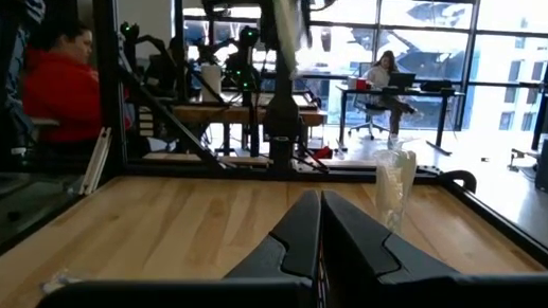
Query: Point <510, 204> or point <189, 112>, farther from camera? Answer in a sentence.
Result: The more distant is point <510, 204>.
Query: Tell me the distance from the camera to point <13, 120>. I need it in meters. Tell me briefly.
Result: 0.77 m, roughly.
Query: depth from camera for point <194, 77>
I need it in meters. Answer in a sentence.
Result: The depth is 2.09 m.
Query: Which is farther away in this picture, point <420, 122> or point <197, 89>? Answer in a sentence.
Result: That would be point <420, 122>.
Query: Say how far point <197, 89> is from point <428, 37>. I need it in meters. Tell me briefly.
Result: Looks like 3.51 m.
